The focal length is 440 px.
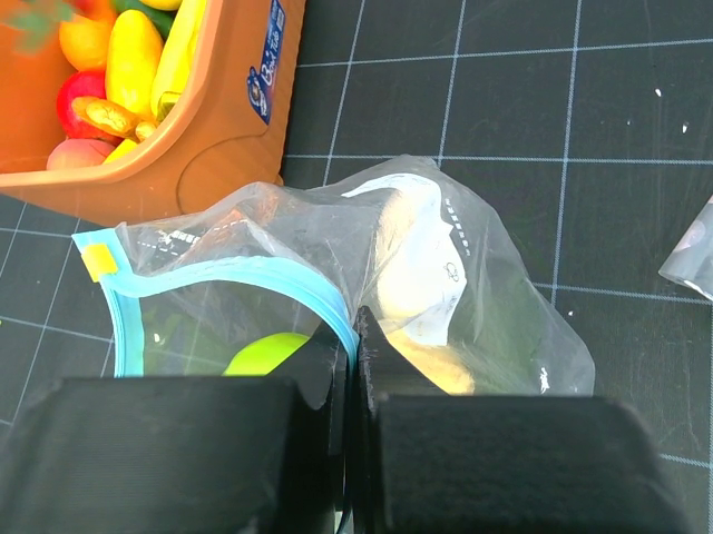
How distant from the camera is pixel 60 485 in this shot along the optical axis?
0.096ft

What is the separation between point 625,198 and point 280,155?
0.297 m

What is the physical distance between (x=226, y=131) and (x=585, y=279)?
0.967 ft

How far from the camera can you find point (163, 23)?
41.7 centimetres

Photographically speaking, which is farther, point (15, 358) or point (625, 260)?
point (15, 358)

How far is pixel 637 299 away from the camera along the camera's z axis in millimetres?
317

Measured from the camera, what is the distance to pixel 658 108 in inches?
13.63

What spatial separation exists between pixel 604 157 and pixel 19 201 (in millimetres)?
672

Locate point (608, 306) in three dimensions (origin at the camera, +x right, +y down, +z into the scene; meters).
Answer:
(0.186, 0.030, 0.322)

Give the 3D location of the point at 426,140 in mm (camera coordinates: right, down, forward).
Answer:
(63, -116, 403)

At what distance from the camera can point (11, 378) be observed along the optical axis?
487 millimetres

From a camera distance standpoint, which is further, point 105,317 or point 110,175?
point 105,317

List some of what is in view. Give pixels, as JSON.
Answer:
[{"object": "zip-top bag", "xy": [446, 256]}]

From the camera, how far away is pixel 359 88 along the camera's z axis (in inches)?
17.35

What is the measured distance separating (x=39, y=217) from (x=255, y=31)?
0.390m

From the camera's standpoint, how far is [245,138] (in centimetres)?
35.3

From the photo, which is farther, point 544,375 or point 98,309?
point 98,309

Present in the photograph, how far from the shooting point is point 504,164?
37.4 cm
